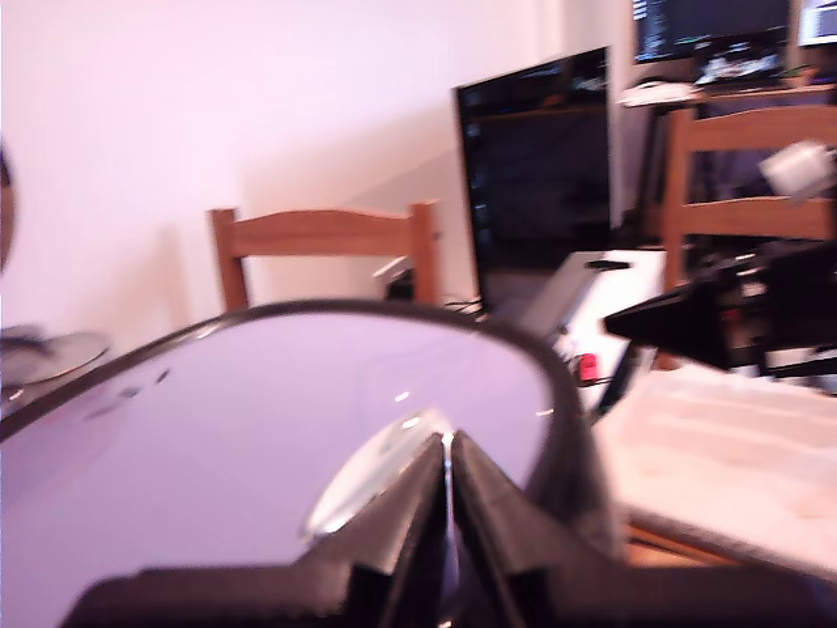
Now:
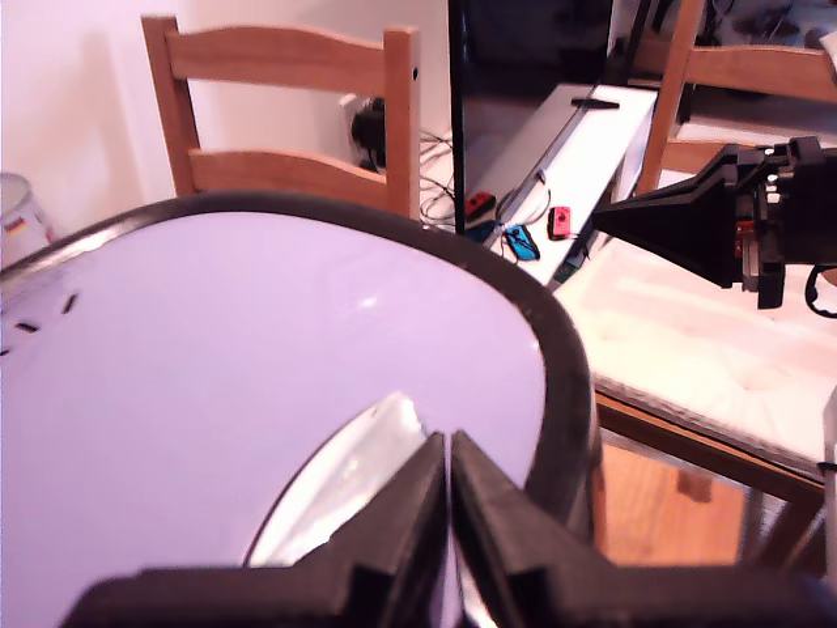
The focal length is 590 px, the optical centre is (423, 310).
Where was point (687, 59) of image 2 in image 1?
[680, 214]
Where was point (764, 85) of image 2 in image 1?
[758, 229]
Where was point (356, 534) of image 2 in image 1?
on the gripper
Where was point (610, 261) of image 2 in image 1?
[642, 399]
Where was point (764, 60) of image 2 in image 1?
[753, 208]
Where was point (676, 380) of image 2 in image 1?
[727, 511]
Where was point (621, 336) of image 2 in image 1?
[663, 471]
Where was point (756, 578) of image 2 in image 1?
on the gripper
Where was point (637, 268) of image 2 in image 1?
[669, 405]
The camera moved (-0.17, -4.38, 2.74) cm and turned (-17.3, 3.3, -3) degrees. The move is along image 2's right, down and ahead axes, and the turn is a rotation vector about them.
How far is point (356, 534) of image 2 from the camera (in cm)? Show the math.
Same point in image 1: it moves with the camera, so can't triangulate
Estimated depth ≈ 8.7 cm
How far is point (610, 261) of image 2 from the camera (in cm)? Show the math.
Same point in image 1: (642, 399)
Lens distortion: small
Corrected for the turn = (642, 399) rotated by (17.3, -3.3, 3) degrees = (603, 230)
Disparity in y = 230 - 261 = -31 px
Pixels from centre = 230 - 310 = -80 px
Depth = (focal length · move down - pixels from centre · move ahead) / disparity = (590 · (-4.38) - (-80) · 2.74) / (-31) = (-2584.2 - (-219.2)) / (-31) = -2365 / (-31) = 76.3 cm
